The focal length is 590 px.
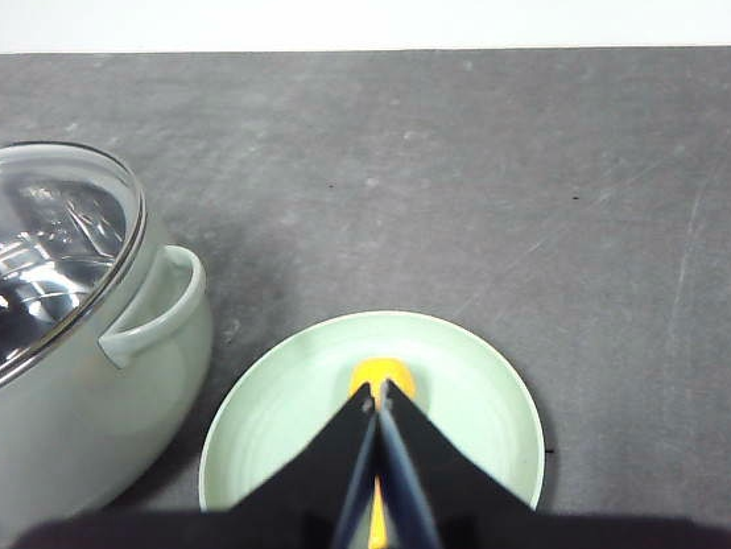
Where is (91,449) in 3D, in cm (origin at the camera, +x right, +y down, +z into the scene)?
(-14.5, 9.3, 32.0)

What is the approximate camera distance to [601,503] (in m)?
0.33

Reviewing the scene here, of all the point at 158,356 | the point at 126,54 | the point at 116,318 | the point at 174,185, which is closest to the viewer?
the point at 116,318

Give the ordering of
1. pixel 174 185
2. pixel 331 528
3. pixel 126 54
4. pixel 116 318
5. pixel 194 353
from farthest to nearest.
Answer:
pixel 126 54 > pixel 174 185 > pixel 194 353 > pixel 116 318 > pixel 331 528

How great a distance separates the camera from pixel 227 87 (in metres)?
0.76

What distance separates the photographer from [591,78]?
25.40 inches

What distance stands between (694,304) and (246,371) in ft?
1.05

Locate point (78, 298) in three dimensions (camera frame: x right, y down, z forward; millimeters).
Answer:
(-222, 19, 468)

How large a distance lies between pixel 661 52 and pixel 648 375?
45.1cm

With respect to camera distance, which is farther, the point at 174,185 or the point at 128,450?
the point at 174,185

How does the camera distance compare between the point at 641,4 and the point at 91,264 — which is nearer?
the point at 91,264

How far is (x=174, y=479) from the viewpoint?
37.8 cm

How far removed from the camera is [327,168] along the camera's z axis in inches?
23.66

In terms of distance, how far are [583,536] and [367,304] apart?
40.5cm

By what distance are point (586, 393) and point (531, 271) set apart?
0.11 metres

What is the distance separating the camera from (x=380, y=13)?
2.443 ft

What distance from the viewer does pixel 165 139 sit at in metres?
0.69

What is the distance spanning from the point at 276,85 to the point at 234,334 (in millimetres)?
404

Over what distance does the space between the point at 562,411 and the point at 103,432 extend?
0.27 m

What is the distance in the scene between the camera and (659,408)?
14.14 inches

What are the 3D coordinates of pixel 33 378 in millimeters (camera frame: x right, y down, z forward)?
(-156, 49, 284)

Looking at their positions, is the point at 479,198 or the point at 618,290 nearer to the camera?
the point at 618,290

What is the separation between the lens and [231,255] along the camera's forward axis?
1.723 feet
